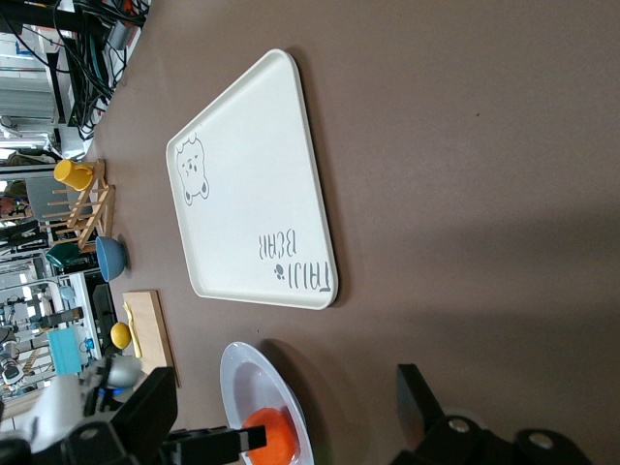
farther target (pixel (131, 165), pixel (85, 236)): pixel (85, 236)
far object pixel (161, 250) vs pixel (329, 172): pixel (161, 250)
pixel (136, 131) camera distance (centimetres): 80.0
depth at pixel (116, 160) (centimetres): 97.9
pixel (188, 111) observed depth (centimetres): 57.5
